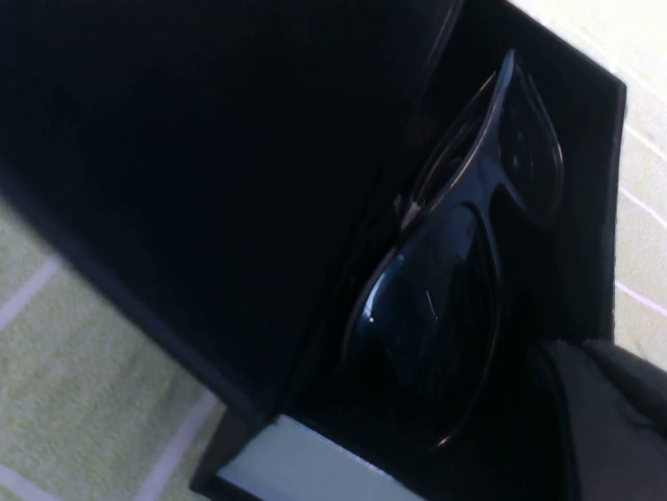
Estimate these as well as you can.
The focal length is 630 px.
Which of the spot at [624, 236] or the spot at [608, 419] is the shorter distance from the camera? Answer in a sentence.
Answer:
Pretty sure it's the spot at [608, 419].
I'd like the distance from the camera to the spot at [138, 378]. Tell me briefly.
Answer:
About 4.7 in.
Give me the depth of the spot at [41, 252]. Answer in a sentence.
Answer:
The depth is 4.9 in.
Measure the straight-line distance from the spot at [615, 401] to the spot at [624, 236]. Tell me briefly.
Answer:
Looks like 5.9 in.
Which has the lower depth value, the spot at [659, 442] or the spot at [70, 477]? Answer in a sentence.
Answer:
Pretty sure it's the spot at [659, 442].
